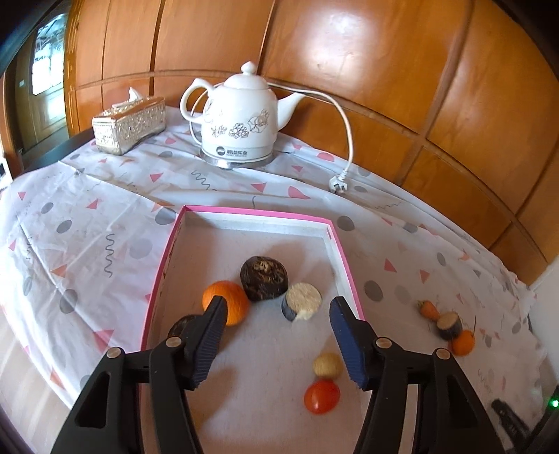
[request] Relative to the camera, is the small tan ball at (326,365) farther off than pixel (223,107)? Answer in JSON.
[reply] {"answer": false}
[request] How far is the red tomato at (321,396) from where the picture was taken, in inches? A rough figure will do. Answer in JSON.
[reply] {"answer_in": 5}
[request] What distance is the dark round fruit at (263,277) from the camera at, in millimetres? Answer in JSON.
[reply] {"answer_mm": 193}
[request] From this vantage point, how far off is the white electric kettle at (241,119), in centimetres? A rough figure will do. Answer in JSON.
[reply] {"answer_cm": 30}
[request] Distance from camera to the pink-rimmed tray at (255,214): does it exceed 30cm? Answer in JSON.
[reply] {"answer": false}
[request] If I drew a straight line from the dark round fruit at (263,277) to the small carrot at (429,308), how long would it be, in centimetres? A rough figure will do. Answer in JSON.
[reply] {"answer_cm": 23}
